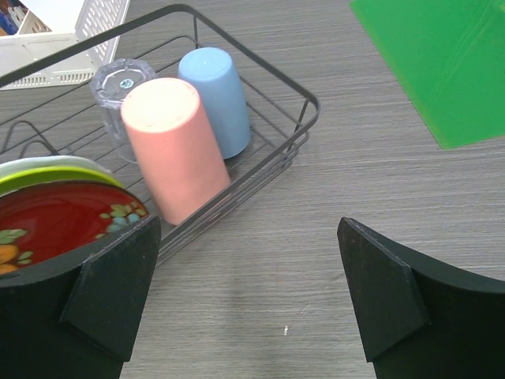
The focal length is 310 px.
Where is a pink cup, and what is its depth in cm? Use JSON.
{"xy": [172, 140], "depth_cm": 24.1}
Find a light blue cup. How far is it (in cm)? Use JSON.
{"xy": [207, 67], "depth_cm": 29.8}
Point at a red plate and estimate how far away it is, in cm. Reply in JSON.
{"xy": [48, 219], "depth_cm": 21.7}
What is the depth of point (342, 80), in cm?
44.2
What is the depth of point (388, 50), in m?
0.459
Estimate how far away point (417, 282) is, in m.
0.080
